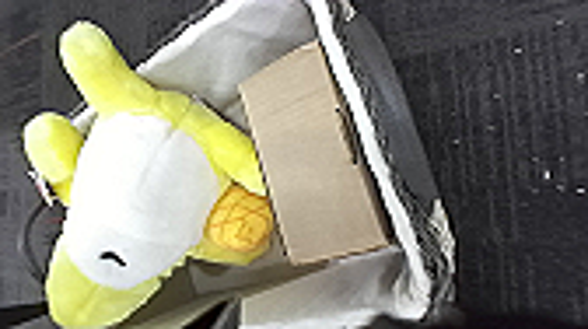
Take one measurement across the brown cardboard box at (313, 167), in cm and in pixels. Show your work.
Real size ≈ 16.3 cm
Edges: (281, 59), (339, 254)
Apparent size = √((339 - 281)² + (254 - 59)²) = 203 px
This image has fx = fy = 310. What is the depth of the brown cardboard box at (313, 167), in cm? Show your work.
Distance from the camera = focal length · real size / apparent size = 310 · 16.3 / 203 = 24.9 cm
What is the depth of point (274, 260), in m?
0.41
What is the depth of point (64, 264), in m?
0.29
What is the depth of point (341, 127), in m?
0.23
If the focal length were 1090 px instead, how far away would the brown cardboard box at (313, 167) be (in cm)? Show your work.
Distance from the camera = focal length · real size / apparent size = 1090 · 16.3 / 203 = 87.5 cm
